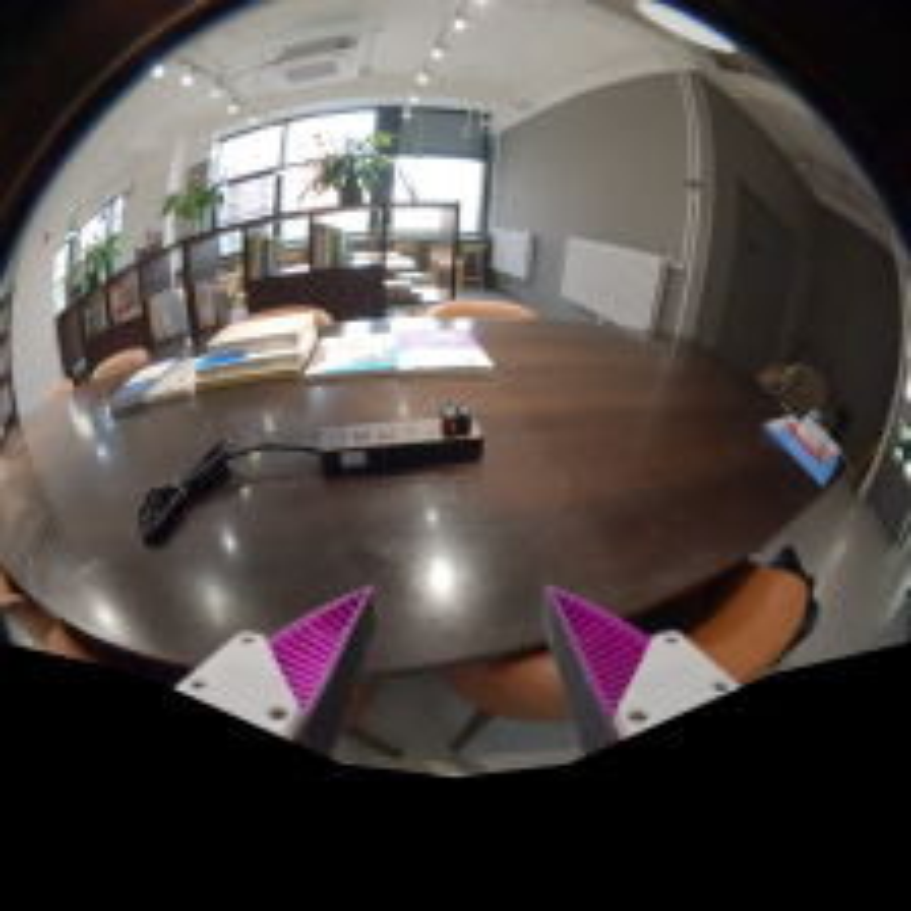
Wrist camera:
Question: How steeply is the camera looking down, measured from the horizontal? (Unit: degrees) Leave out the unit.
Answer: 37

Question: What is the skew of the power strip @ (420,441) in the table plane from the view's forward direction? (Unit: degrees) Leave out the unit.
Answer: 74

